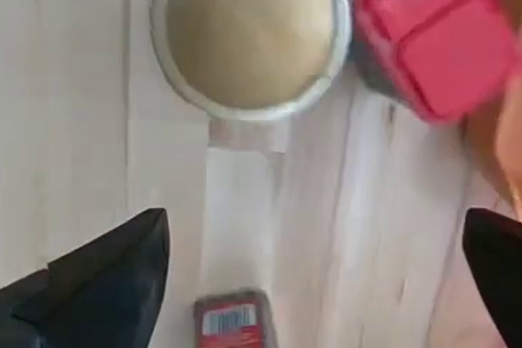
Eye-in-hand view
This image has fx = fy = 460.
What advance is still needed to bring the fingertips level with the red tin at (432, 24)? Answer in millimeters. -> 73 millimeters
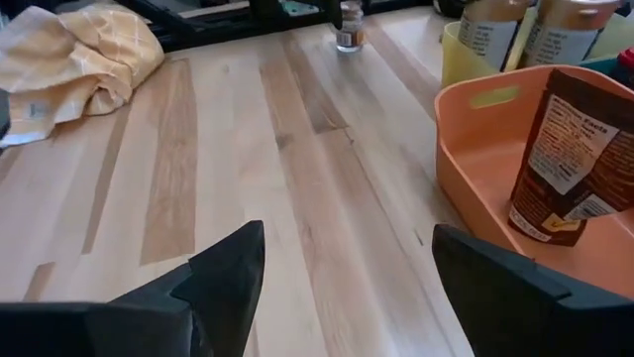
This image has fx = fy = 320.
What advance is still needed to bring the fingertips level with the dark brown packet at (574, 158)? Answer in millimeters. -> 97 millimeters
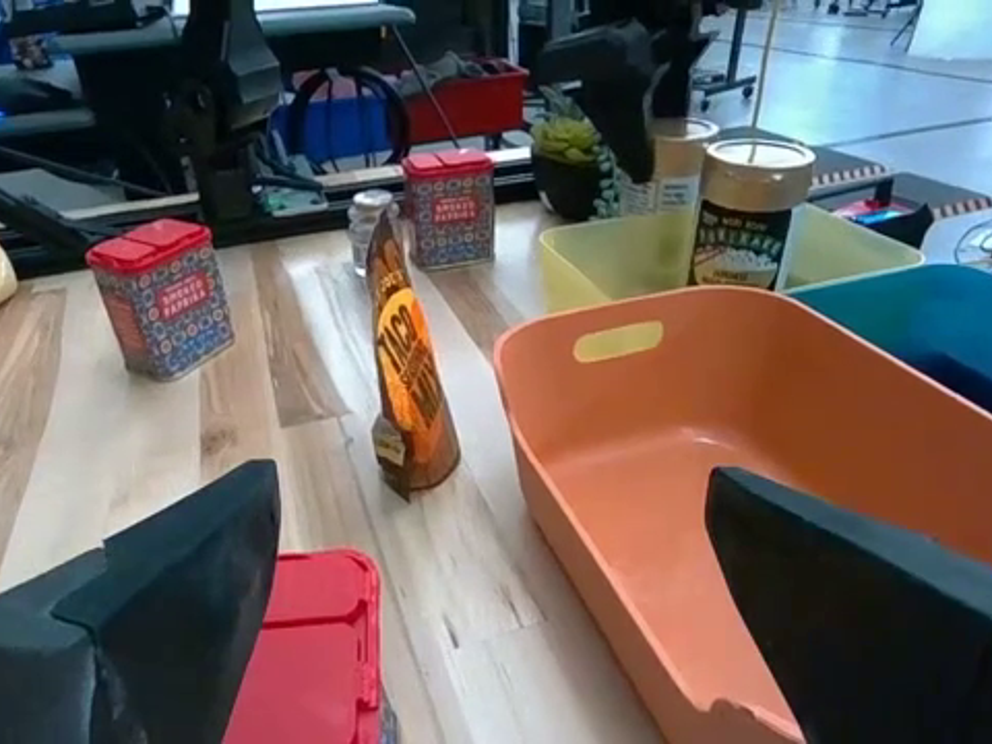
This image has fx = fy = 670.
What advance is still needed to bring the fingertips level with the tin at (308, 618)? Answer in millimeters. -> 37 millimeters
